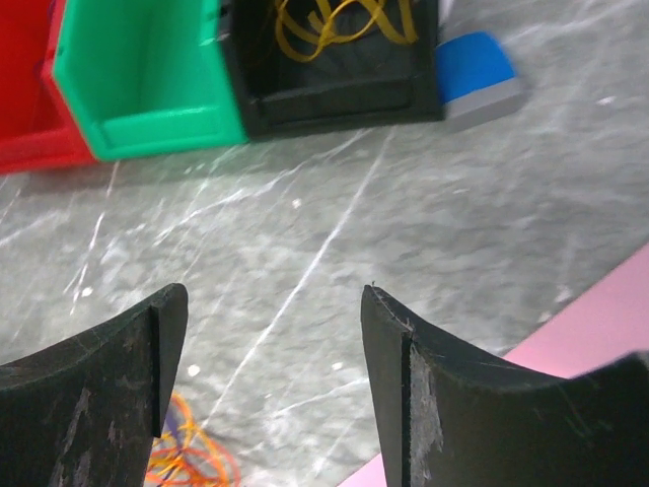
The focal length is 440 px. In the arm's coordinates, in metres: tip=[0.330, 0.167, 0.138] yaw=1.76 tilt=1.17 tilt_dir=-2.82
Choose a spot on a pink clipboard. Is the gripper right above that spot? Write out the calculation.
Pink clipboard: at (644, 311)
Spot straight below the gripper: (349, 328)
Offset right in the image ≈ 0.152 m
Offset up in the image ≈ 0.002 m
Image right, in the arm's axes = (cos(yaw), sin(yaw)) = (cos(1.76), sin(1.76)) = (-0.188, 0.982)
Image up, in the arm's axes = (-sin(yaw), cos(yaw)) = (-0.982, -0.188)
Move = offset right × image right + offset up × image up = 0.152 × (-0.188, 0.982) + 0.002 × (-0.982, -0.188) = (-0.031, 0.149) m
Target = tip + move = (0.330, 0.167) + (-0.031, 0.149) = (0.299, 0.316) m
Length of the move = √((-0.031)² + 0.149²) = 0.152 m
Lined up (within 0.02 m)? 0.152 ≥ 0.02, so no
